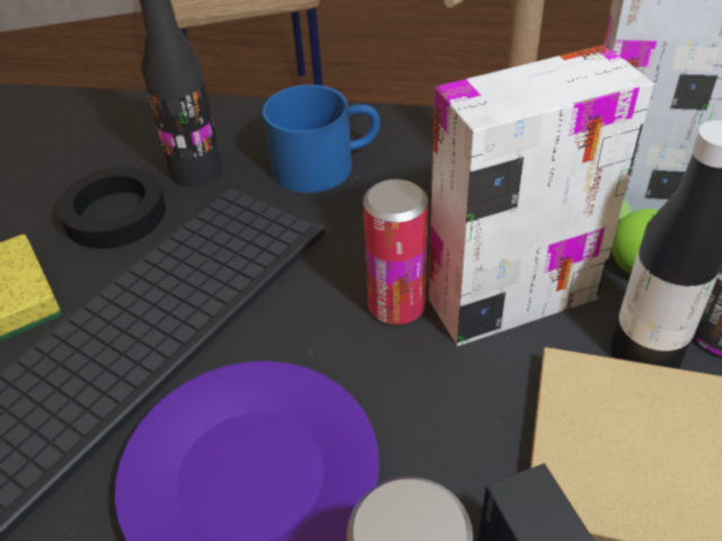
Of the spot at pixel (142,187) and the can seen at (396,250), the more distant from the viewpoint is the spot at pixel (142,187).
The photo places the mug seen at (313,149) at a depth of 80.6 centimetres.
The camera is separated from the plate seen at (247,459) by 60.6 centimetres.
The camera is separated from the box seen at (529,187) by 57.9 centimetres.
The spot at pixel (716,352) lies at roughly 65.7 centimetres from the camera.
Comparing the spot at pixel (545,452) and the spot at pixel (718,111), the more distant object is the spot at pixel (718,111).
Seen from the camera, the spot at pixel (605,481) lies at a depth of 55.8 centimetres.
